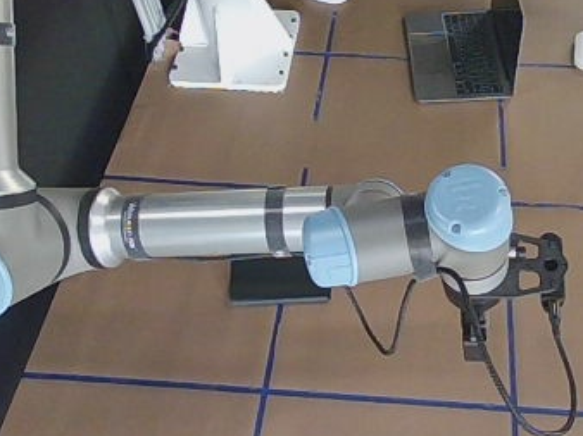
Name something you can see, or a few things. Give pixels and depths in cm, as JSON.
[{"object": "white mounting pole", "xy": [231, 37], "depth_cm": 137.6}]
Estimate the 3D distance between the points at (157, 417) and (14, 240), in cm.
49.7
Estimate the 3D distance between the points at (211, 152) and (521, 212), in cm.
63.9
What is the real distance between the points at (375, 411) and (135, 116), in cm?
82.2
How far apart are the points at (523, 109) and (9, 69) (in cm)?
103.0
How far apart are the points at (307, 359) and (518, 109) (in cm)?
71.0
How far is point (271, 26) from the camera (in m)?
1.418
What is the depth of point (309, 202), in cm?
71.2
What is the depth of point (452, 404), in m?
1.008
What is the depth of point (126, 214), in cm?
71.7
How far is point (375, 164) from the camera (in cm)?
129.5
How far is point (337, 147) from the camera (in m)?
1.319
